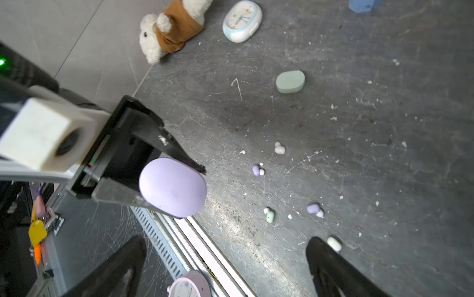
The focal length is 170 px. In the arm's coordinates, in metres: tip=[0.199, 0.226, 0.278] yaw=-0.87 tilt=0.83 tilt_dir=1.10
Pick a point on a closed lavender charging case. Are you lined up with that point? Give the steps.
Closed lavender charging case: pixel (173, 186)
Going straight down, the gripper lands at: (279, 212)
Offset right in the picture ≈ -0.058 m
Offset up in the picture ≈ 0.033 m
Picture right, in the arm's axes = (cos(yaw), sin(yaw)) = (cos(-0.87), sin(-0.87)) = (0.645, -0.764)
Picture up, in the arm's axes = (-sin(yaw), cos(yaw)) = (0.764, 0.645)
Move = offset right * picture right + offset up * picture up = -0.058 * (0.645, -0.764) + 0.033 * (0.764, 0.645) = (-0.012, 0.066) m
Target = tip + move = (0.199, 0.226) + (-0.012, 0.066) = (0.187, 0.292) m
Length of the move = sqrt((-0.012)^2 + 0.066^2) = 0.067 m
Lined up (within 0.02 m)? 0.067 >= 0.02, so no
